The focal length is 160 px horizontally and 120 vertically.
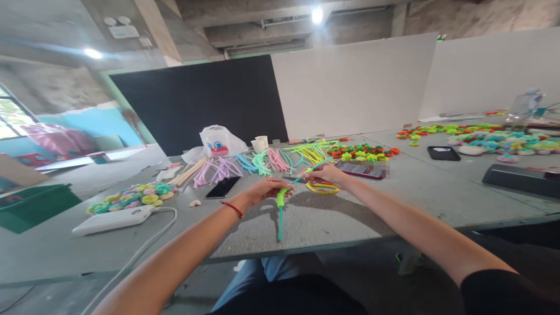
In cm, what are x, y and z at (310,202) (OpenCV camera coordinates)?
(8.0, 15.5, 41.5)

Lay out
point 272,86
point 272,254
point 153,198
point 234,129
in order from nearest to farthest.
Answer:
point 272,254 < point 153,198 < point 272,86 < point 234,129

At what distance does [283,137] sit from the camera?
106.1cm

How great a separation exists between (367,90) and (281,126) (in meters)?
0.559

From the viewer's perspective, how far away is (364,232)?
0.298 meters

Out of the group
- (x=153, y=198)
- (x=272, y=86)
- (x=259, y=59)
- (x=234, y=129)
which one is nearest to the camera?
(x=153, y=198)

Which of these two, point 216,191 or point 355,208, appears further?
point 216,191

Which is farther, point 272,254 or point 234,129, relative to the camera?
point 234,129

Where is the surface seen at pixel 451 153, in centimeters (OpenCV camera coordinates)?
(63.5, -1.8, 54.9)

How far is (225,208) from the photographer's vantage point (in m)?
0.337

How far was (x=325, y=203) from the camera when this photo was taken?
0.399 m

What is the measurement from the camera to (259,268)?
1.499ft

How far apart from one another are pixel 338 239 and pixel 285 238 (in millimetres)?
102

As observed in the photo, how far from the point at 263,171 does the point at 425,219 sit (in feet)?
1.600

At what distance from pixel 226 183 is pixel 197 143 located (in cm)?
60.5

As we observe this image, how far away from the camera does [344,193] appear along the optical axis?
16.72 inches

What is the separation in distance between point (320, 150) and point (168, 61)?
273.0 cm

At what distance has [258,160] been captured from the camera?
714 millimetres

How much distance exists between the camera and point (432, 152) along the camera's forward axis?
580 millimetres

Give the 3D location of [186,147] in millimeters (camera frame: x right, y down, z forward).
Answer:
(-607, -87, 1098)

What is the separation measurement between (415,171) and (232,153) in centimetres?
82.8

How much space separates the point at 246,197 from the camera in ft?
1.223

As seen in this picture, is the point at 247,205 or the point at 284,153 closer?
the point at 247,205
